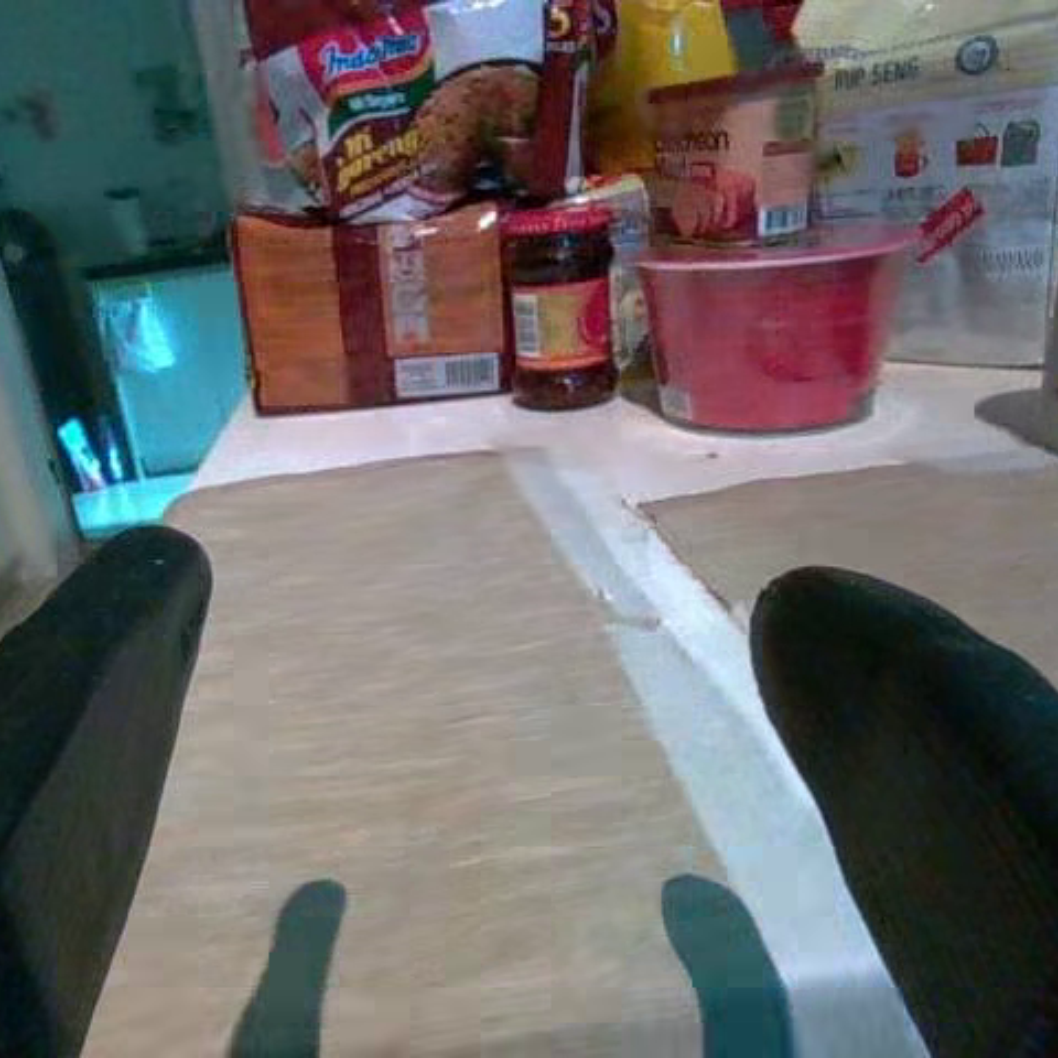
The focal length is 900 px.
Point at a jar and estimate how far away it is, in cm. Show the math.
Location: (558, 247)
Edge pixels: (557, 208), (564, 409)
Size in the image = sqrt((564 - 557)**2 + (409 - 208)**2) = 201 px
Actual size ~ 10.7 cm
Depth = focal length * actual size / size in the image = 900 * 10.7 / 201 = 47.9 cm
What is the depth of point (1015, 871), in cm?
6.3
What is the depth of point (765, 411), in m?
0.42
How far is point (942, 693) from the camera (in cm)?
7.3
